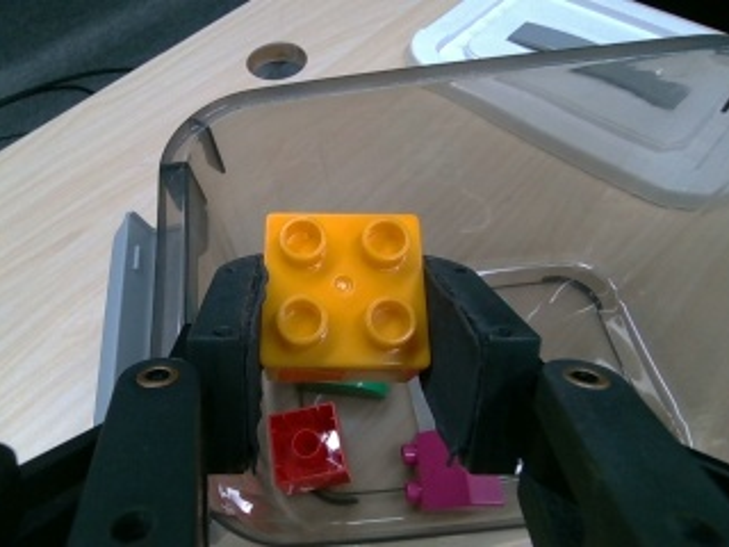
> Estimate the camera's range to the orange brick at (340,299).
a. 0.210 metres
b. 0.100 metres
b
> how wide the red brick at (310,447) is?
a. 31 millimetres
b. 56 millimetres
a
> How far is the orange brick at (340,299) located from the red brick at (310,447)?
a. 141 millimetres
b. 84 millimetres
a
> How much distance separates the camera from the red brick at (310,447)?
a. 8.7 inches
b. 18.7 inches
a
